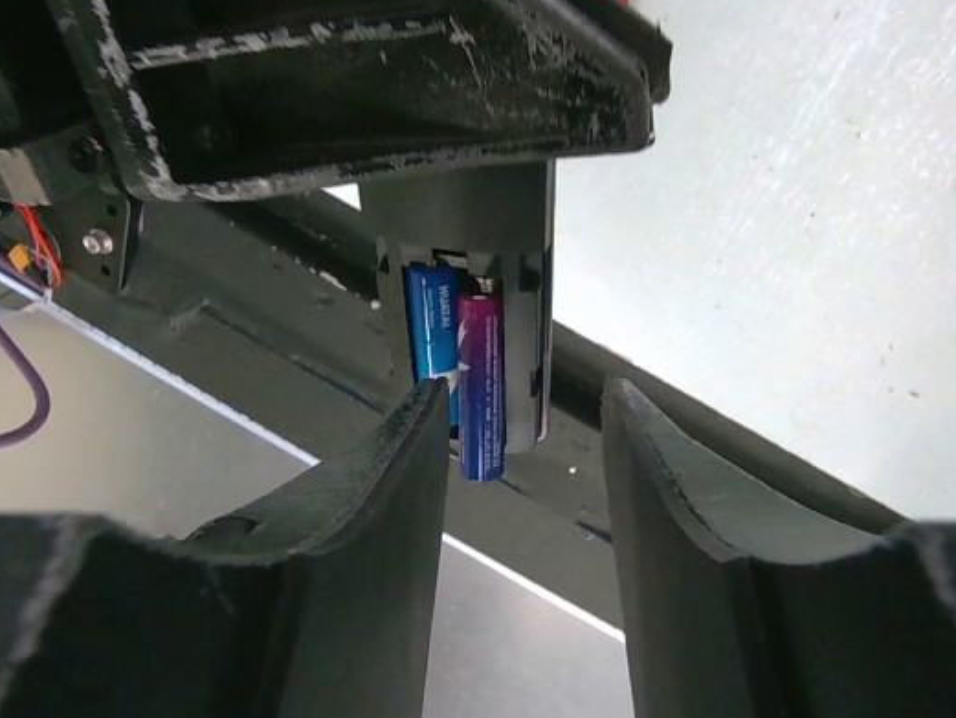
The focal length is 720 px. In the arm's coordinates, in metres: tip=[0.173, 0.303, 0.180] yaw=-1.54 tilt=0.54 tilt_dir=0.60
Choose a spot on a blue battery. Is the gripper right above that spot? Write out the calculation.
Blue battery: pixel (432, 285)
Where the gripper would land: (536, 372)
Gap right in the image ≈ -0.020 m
Gap up in the image ≈ 0.021 m
Image right, in the arm's axes = (cos(yaw), sin(yaw)) = (cos(-1.54), sin(-1.54)) = (0.031, -1.000)
Image up, in the arm's axes = (-sin(yaw), cos(yaw)) = (1.000, 0.031)
Move = gap right * image right + gap up * image up = -0.020 * (0.031, -1.000) + 0.021 * (1.000, 0.031) = (0.020, 0.021) m
Target = tip + move = (0.173, 0.303) + (0.020, 0.021) = (0.193, 0.324) m
Distance to move = sqrt(0.020^2 + 0.021^2) = 0.029 m
Lined up (within 0.02 m)? 0.029 >= 0.02, so no
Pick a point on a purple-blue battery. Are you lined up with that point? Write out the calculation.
Purple-blue battery: pixel (479, 313)
Where the gripper would land: (536, 372)
Gap right in the image ≈ -0.012 m
Gap up in the image ≈ 0.015 m
Image right, in the arm's axes = (cos(yaw), sin(yaw)) = (cos(-1.54), sin(-1.54)) = (0.031, -1.000)
Image up, in the arm's axes = (-sin(yaw), cos(yaw)) = (1.000, 0.031)
Move = gap right * image right + gap up * image up = -0.012 * (0.031, -1.000) + 0.015 * (1.000, 0.031) = (0.015, 0.012) m
Target = tip + move = (0.173, 0.303) + (0.015, 0.012) = (0.188, 0.315) m
Distance to move = sqrt(0.015^2 + 0.012^2) = 0.019 m
Lined up (within 0.02 m)? 0.019 < 0.02, so yes
